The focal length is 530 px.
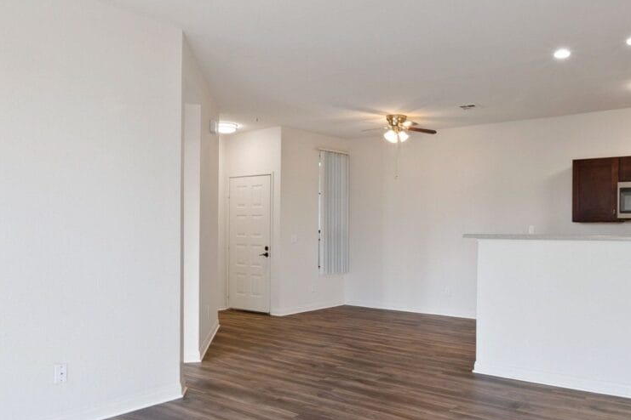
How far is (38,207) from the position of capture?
349 centimetres

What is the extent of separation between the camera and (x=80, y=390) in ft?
12.0

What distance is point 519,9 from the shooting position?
3503 mm

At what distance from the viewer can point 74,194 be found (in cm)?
364

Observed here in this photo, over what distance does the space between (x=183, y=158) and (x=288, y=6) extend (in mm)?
1643

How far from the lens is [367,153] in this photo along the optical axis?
28.2 ft

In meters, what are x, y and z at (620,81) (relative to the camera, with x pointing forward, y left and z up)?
(4.95, -3.02, 1.27)

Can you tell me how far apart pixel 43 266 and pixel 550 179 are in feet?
18.8

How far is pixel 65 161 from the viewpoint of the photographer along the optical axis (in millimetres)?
3612

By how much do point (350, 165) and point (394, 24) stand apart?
4926 mm

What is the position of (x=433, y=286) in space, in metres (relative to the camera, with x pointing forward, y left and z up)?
(7.79, -1.82, -1.17)

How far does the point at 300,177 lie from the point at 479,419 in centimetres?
508

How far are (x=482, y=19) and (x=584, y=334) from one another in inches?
103

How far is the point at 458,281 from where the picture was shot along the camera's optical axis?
7.51 metres

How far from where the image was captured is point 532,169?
6.82 meters

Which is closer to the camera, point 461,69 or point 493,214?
point 461,69

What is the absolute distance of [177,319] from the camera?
4.15 m

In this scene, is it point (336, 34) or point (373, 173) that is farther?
point (373, 173)

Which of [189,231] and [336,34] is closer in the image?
[336,34]

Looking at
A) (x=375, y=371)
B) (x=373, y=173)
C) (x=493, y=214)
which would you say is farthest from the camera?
(x=373, y=173)

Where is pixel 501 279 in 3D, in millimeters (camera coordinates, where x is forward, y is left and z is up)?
(4587, -1702, -630)

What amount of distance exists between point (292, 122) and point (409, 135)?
1831mm

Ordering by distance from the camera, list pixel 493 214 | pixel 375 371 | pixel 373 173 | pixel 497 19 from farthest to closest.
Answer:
1. pixel 373 173
2. pixel 493 214
3. pixel 375 371
4. pixel 497 19
